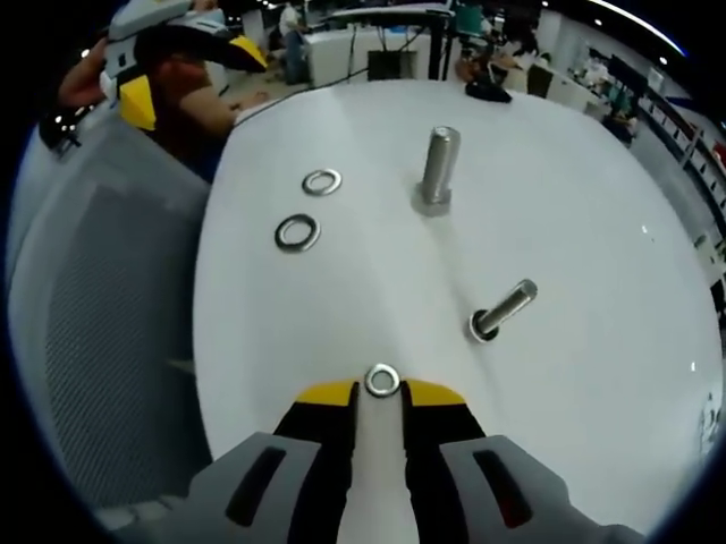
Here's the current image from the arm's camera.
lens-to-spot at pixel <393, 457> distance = 0.10 m
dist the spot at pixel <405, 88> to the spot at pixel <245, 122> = 0.28 m
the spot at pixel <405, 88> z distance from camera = 0.33 m
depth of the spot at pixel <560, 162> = 0.23 m
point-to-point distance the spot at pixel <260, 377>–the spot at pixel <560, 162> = 0.42 m
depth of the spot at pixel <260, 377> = 0.12 m
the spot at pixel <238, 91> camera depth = 2.87 m
